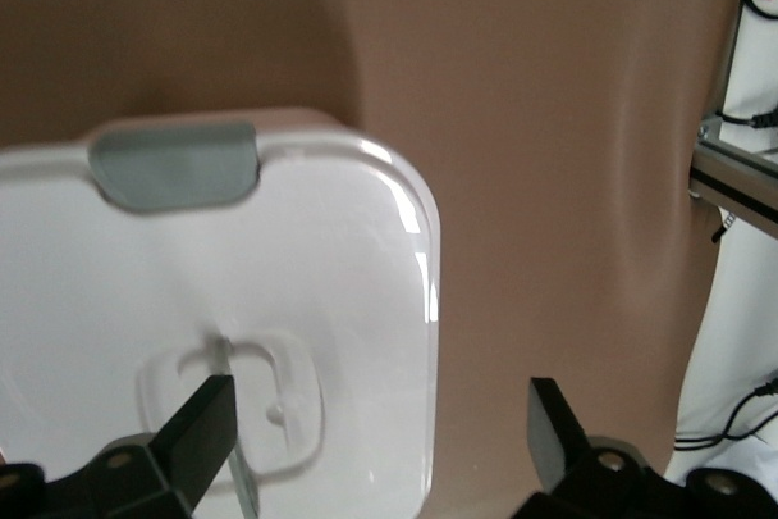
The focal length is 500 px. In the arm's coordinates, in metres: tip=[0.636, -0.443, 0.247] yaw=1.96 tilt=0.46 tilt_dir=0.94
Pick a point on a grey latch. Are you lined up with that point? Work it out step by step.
Grey latch: pixel (179, 164)
Going straight down, the gripper lands at: (343, 257)
Error right in the image ≈ -0.064 m
Error up in the image ≈ 0.058 m
Image right, in the arm's axes = (cos(yaw), sin(yaw)) = (cos(1.96), sin(1.96)) = (-0.379, 0.925)
Image up, in the arm's axes = (-sin(yaw), cos(yaw)) = (-0.925, -0.379)
Move = error right · image right + error up · image up = -0.064 · (-0.379, 0.925) + 0.058 · (-0.925, -0.379) = (-0.029, -0.081) m
Goal = tip + move = (0.636, -0.443) + (-0.029, -0.081) = (0.607, -0.524) m
Distance to move = √((-0.029)² + (-0.081)²) = 0.086 m
Lined up (within 0.02 m)? 0.086 ≥ 0.02, so no
